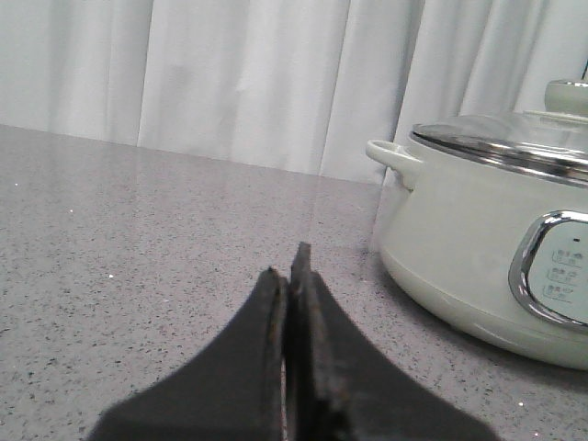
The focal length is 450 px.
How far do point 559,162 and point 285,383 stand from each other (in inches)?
9.67

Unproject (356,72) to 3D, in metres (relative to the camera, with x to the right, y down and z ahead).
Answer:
(0.102, -0.211, 0.744)

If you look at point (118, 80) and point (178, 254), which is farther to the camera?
point (118, 80)

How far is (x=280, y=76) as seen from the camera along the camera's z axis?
2.467ft

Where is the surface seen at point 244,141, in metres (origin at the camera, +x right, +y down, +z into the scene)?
(-0.087, -0.102, 0.787)

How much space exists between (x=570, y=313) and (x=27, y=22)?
82.4 cm

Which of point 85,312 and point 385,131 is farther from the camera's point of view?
point 385,131

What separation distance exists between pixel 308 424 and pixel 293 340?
0.110ft

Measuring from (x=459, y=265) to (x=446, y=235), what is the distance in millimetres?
22

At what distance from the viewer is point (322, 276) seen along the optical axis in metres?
0.401

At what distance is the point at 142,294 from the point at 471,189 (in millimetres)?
241

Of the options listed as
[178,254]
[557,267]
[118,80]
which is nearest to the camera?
[557,267]

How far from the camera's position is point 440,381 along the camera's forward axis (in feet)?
0.920

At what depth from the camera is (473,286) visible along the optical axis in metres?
0.306

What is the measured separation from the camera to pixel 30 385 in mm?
226

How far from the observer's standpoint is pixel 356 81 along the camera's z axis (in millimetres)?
748

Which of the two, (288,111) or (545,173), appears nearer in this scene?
(545,173)

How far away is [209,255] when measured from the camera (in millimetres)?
404

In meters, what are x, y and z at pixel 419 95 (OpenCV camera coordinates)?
(0.207, -0.175, 0.752)

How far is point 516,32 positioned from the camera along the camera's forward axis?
2.409ft

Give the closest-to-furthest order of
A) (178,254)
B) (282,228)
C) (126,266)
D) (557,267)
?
(557,267)
(126,266)
(178,254)
(282,228)

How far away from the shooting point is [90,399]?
0.734ft

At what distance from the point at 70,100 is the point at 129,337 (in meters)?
0.616
